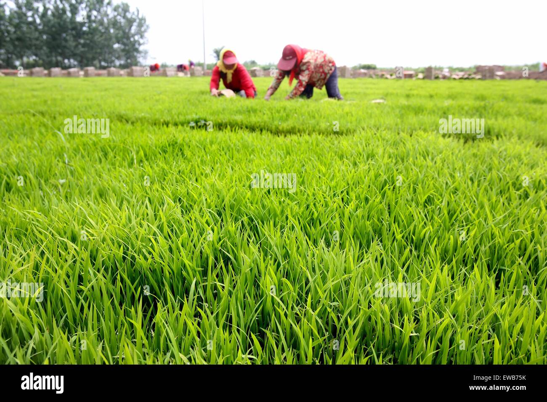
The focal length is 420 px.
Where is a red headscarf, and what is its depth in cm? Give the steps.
Location: (298, 61)
Edge pixels: (290, 85), (300, 46)
Apparent size = √((300 - 290)² + (85 - 46)²) = 40 px
True size ≈ 43.4 cm
Depth = focal length · true size / apparent size = 420 · 43.4 / 40 = 455.7 cm
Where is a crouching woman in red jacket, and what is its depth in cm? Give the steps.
Location: (232, 76)
Edge pixels: (218, 60), (252, 98)
Apparent size = √((252 - 218)² + (98 - 60)²) = 51 px
True size ≈ 57.4 cm
Depth = focal length · true size / apparent size = 420 · 57.4 / 51 = 472.7 cm
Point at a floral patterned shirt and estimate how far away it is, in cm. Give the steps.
Location: (308, 72)
Edge pixels: (272, 92), (333, 59)
Apparent size = √((333 - 272)² + (92 - 59)²) = 69 px
True size ≈ 74.7 cm
Depth = focal length · true size / apparent size = 420 · 74.7 / 69 = 454.7 cm
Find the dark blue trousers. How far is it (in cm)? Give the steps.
Location: (327, 86)
Edge pixels: (300, 95), (337, 83)
Apparent size = √((337 - 300)² + (95 - 83)²) = 39 px
True size ≈ 44.3 cm
Depth = focal length · true size / apparent size = 420 · 44.3 / 39 = 477.1 cm
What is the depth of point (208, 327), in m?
1.299
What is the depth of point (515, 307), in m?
1.355
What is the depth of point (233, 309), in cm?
133.0
